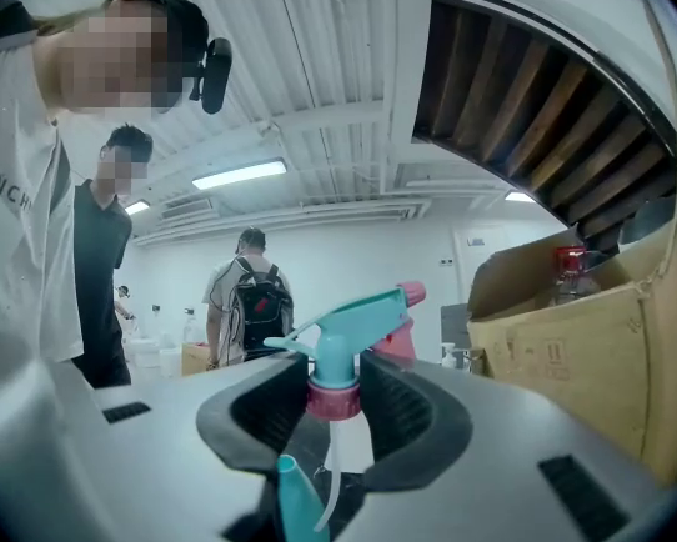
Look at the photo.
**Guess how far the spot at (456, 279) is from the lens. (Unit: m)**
2.396 metres

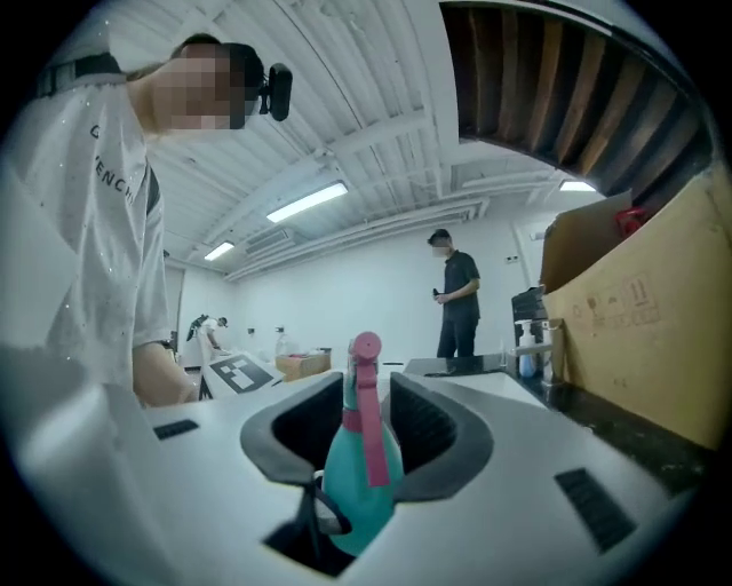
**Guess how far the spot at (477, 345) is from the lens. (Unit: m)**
2.048 metres

